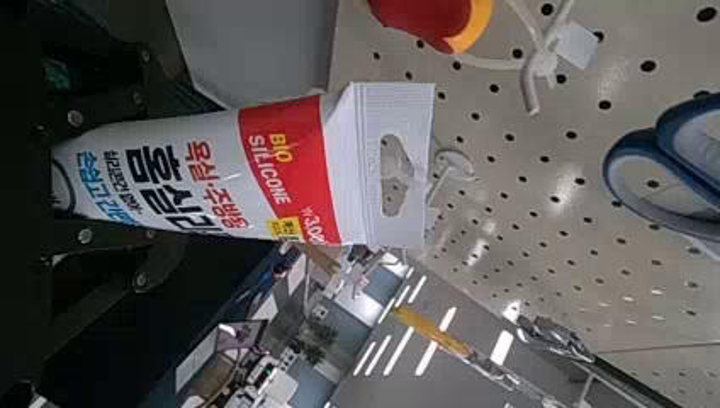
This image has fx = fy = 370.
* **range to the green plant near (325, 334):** 243 inches
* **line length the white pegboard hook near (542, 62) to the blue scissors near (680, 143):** 2 inches
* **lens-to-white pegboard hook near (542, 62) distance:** 5 inches
